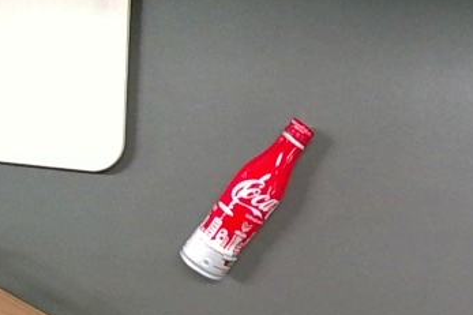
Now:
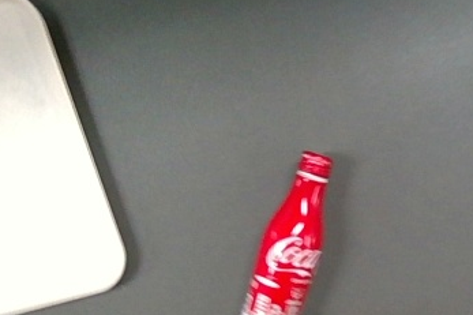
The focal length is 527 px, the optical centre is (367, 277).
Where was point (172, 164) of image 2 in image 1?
[188, 92]
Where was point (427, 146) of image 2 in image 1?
[395, 152]
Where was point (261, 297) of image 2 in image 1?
[215, 219]
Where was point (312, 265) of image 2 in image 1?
[266, 209]
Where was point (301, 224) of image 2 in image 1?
[270, 174]
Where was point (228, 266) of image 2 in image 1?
[201, 190]
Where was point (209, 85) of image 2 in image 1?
[241, 42]
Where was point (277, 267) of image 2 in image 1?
[237, 200]
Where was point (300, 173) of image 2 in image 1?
[284, 134]
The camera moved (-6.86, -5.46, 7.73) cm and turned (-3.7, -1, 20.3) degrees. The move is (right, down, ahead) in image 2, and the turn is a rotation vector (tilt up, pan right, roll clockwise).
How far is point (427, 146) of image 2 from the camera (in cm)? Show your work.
Match in image 1: (395, 152)
Lens distortion: small
With the camera's turn undone = (395, 152) rotated by (3.7, 1, -20.3) degrees = (353, 112)
Parallax in x = 353 - 427 = -74 px
Pixels from centre = 353 - 367 = -14 px
Depth = (focal length × move right - pixels from centre × move ahead) / parallax = (527 × (-6.86) - (-14) × 7.73) / (-74) = (-3615.22 - (-108.22)) / (-74) = -3507 / (-74) = 47.4 cm
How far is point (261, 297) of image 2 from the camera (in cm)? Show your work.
Match in image 1: (215, 219)
Lens distortion: small
With the camera's turn undone = (215, 219) rotated by (3.7, 1, -20.3) degrees = (207, 240)
Parallax in y = 240 - 297 = -57 px
Pixels from centre = 240 - 277 = -37 px
Depth = (focal length × move down - pixels from centre × move ahead) / parallax = (527 × (-5.46) - (-37) × 7.73) / (-57) = (-2877.42 - (-286.01)) / (-57) = -2591.41 / (-57) = 45.5 cm
